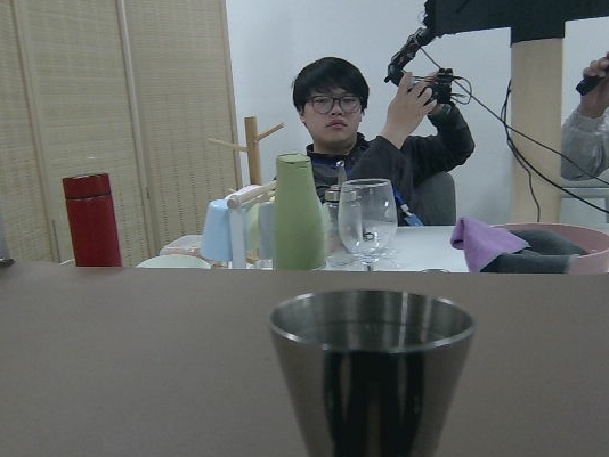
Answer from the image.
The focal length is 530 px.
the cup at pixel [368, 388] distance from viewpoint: 14 centimeters
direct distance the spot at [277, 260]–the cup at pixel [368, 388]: 57 centimeters
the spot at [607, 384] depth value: 33 centimeters
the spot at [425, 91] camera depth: 122 centimeters
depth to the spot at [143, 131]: 189 centimeters
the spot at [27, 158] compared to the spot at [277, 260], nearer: the spot at [277, 260]
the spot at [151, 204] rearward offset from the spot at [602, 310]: 149 centimeters
